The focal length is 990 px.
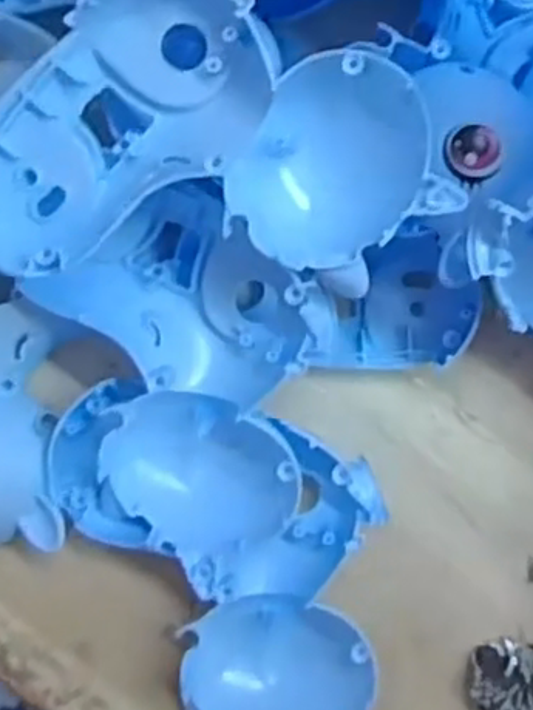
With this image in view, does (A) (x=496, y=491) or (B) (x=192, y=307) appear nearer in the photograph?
(B) (x=192, y=307)

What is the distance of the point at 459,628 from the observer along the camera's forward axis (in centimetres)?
41.8

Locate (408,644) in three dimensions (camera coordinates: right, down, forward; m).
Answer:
(0.059, 0.117, 0.417)

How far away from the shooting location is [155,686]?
0.423 meters

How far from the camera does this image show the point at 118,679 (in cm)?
42.4

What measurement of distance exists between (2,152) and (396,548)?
220 millimetres

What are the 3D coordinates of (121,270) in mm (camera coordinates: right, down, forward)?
(-54, -32, 377)

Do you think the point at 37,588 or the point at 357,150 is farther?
the point at 37,588

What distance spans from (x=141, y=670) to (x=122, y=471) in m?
0.088

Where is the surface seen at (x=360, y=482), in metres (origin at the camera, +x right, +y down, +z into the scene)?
(0.036, 0.048, 0.386)

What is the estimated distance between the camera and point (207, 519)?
0.390 meters

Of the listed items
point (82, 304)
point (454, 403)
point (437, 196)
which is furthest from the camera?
point (454, 403)

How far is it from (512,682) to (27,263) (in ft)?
0.806

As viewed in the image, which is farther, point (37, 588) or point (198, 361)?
point (37, 588)

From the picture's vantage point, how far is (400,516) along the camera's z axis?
1.375ft

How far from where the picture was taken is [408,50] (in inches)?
13.79

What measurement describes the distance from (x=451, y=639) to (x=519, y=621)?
0.096ft

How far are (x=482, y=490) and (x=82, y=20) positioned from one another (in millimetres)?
243

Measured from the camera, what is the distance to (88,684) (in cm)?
42.4

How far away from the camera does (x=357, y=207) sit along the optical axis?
33.7 cm

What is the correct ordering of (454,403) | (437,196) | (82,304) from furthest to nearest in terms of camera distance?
(454,403)
(82,304)
(437,196)

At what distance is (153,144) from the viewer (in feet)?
1.132
